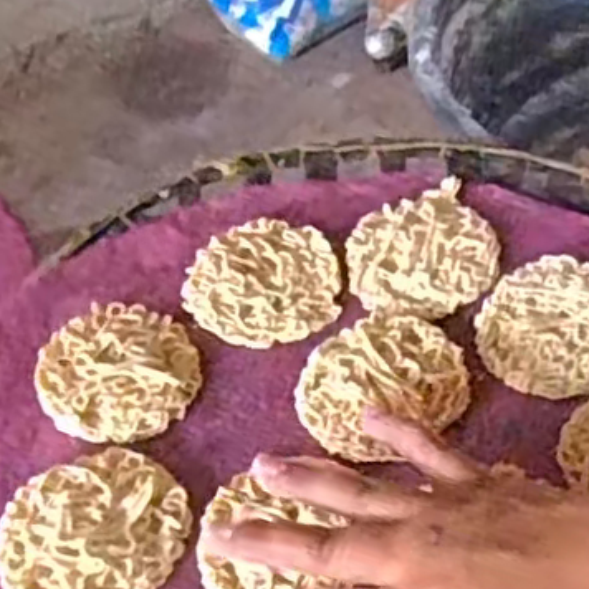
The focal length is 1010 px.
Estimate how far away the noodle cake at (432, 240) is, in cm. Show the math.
Endpoints: (350, 293), (491, 225)
Actual size ~ 8.0 cm
Size in pixels = sqrt((491 - 350)**2 + (293 - 225)**2) = 157 px
Distance from the camera = focal length * actual size / size in pixels = 1010 * 8.0 / 157 = 51.5 cm
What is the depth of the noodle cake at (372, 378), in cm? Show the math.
Endpoints: (294, 389), (471, 389)
Actual size ~ 8.2 cm
Size in pixels = 471 - 294 = 177 px
Distance from the camera = focal length * actual size / size in pixels = 1010 * 8.2 / 177 = 46.8 cm
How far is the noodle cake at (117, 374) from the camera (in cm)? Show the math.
Endpoints: (33, 374), (202, 374)
Actual size ~ 7.9 cm
Size in pixels = 202 - 33 = 169 px
Distance from the camera = focal length * actual size / size in pixels = 1010 * 7.9 / 169 = 47.2 cm
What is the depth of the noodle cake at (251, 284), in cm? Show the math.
Endpoints: (182, 285), (342, 285)
Actual size ~ 8.1 cm
Size in pixels = 342 - 182 = 160 px
Distance from the camera = focal length * actual size / size in pixels = 1010 * 8.1 / 160 = 51.1 cm
